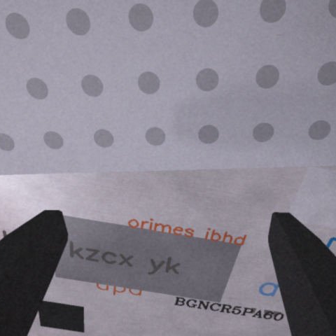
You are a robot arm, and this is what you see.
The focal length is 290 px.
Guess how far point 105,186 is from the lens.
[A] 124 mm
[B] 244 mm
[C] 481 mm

[B] 244 mm

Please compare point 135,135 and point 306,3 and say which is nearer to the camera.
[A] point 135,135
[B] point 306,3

[B] point 306,3

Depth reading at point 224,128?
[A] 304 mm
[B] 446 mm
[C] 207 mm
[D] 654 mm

[C] 207 mm

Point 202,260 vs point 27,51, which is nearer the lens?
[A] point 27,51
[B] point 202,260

[A] point 27,51

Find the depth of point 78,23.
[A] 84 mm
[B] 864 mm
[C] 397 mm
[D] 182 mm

[D] 182 mm

